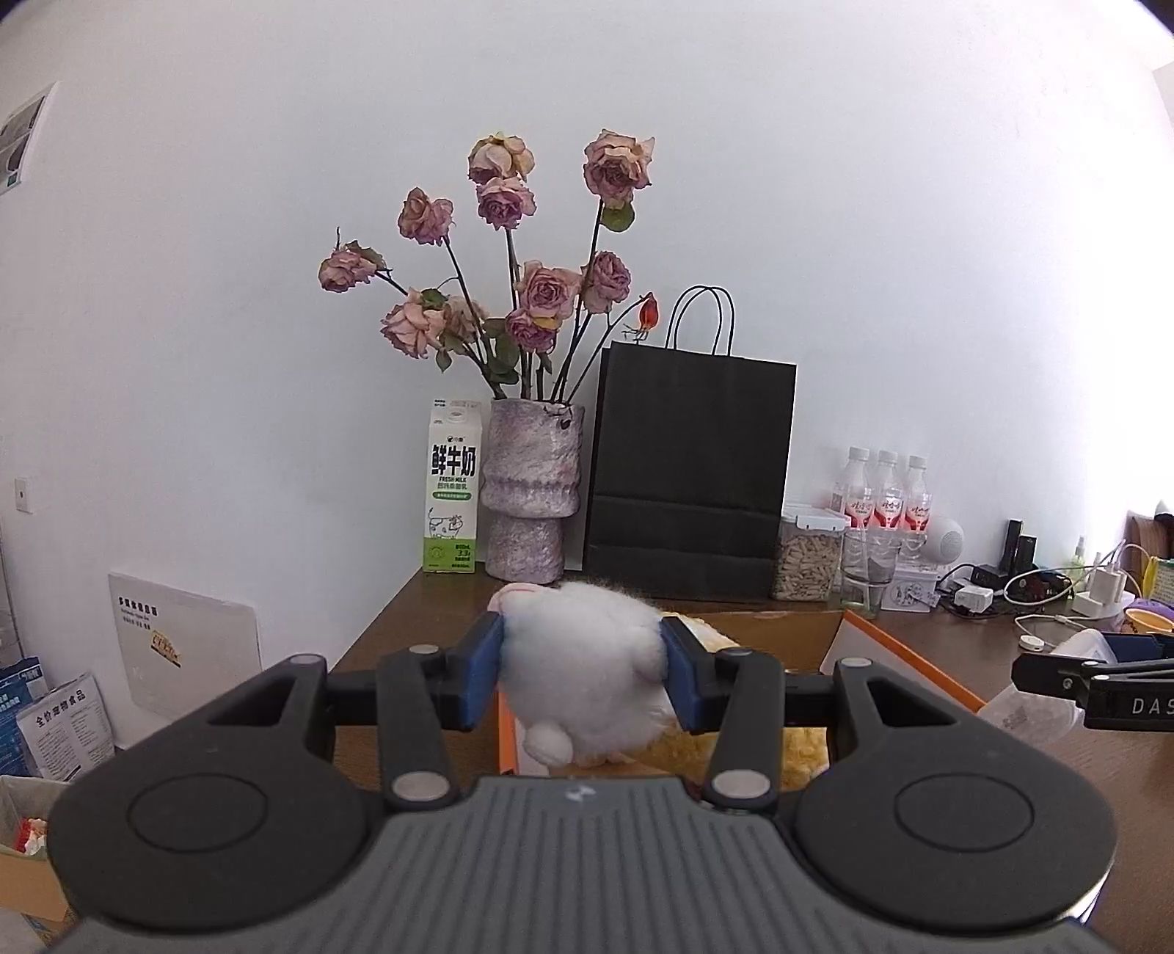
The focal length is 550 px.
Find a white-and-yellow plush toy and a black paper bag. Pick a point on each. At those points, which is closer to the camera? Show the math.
White-and-yellow plush toy: pixel (579, 661), depth ≈ 12.9 cm
Black paper bag: pixel (690, 470), depth ≈ 70.7 cm
Compare the depths: 12.9 < 70.7
Closer: white-and-yellow plush toy
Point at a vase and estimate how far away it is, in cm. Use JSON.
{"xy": [530, 489], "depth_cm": 69.7}
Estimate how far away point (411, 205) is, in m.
0.556
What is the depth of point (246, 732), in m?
0.062
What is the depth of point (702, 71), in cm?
71.9
